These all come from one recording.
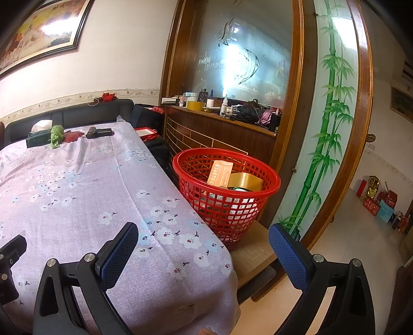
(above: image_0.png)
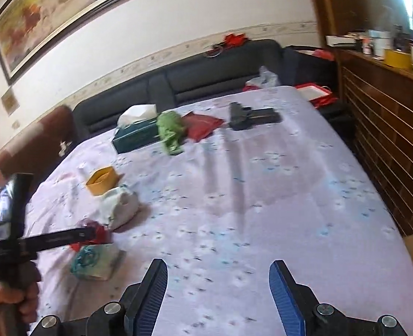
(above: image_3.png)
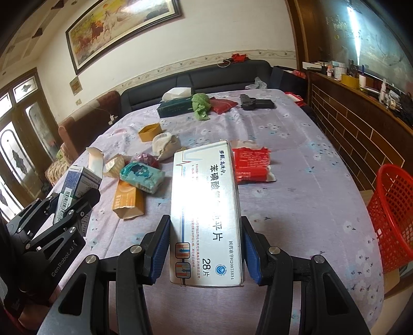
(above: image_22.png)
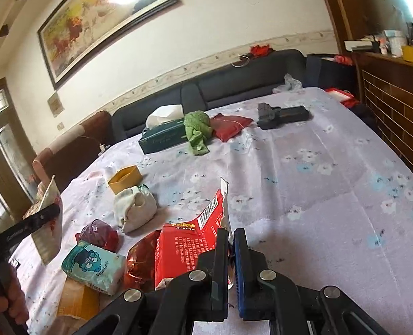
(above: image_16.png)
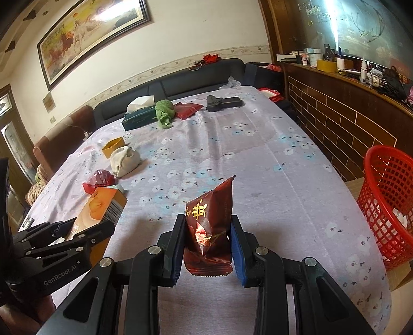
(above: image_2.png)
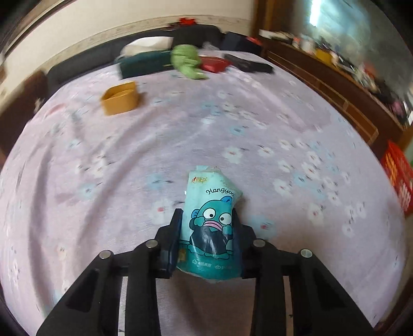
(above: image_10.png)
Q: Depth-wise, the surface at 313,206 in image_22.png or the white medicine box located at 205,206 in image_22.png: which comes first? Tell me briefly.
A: That's the white medicine box located at 205,206 in image_22.png.
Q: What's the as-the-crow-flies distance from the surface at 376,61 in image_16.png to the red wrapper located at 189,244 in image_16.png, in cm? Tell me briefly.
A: 103.3 cm or so.
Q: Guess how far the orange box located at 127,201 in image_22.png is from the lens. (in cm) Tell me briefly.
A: 24.5 cm.
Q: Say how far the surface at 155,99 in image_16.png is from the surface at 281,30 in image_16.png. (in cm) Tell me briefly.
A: ~119.1 cm
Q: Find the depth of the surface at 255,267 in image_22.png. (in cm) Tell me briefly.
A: Its depth is about 6.8 cm.
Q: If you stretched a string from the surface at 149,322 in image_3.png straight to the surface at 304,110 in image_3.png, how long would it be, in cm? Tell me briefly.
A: Close to 54.4 cm.
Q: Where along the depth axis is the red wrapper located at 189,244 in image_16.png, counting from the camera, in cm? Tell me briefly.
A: Approximately 15.0 cm.
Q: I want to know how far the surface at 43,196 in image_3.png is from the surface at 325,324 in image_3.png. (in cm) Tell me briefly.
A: Looks like 76.1 cm.
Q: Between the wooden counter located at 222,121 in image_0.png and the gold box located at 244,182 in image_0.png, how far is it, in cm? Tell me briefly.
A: Straight line: 45.8 cm.
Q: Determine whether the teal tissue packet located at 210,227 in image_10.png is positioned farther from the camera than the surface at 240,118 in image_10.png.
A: No
